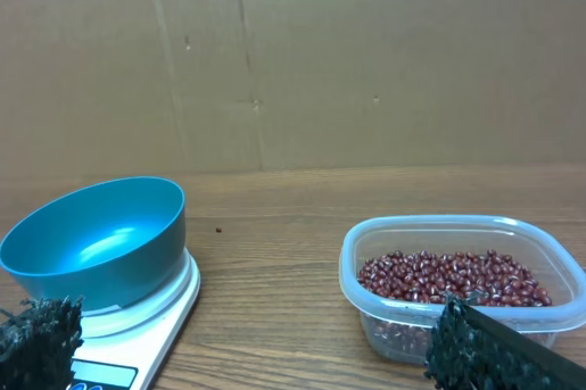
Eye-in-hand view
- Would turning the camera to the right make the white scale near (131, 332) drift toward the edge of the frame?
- yes
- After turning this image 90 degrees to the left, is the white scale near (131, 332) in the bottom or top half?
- bottom
